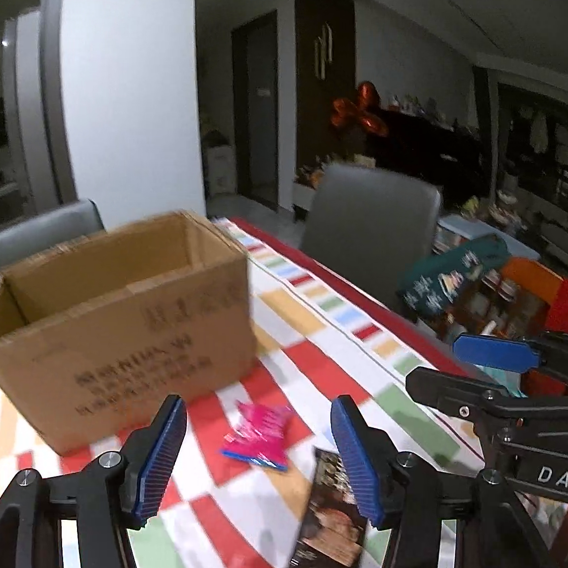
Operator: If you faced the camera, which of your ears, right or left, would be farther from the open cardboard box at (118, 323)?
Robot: Left.
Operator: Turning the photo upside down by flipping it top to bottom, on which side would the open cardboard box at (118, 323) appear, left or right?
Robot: Left.
